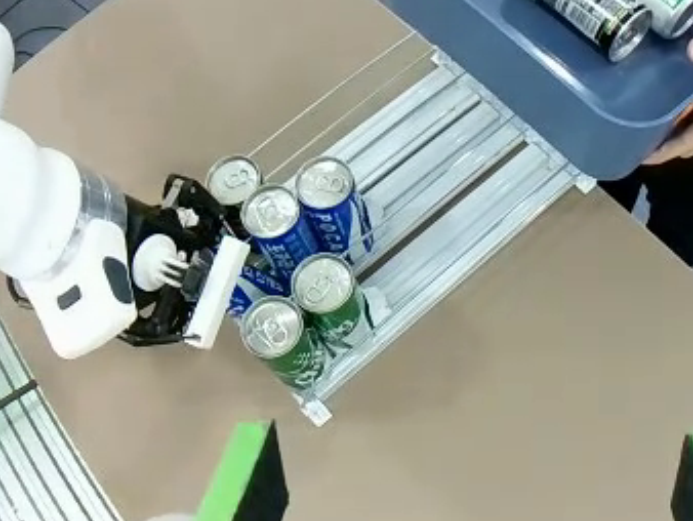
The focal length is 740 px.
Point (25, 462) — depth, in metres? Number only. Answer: 0.875
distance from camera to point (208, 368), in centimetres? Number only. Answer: 74.0
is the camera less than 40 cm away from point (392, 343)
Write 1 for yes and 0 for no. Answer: 0
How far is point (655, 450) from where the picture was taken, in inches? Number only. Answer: 24.7
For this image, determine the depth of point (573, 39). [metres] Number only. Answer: 0.561
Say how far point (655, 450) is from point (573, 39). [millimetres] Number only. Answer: 380
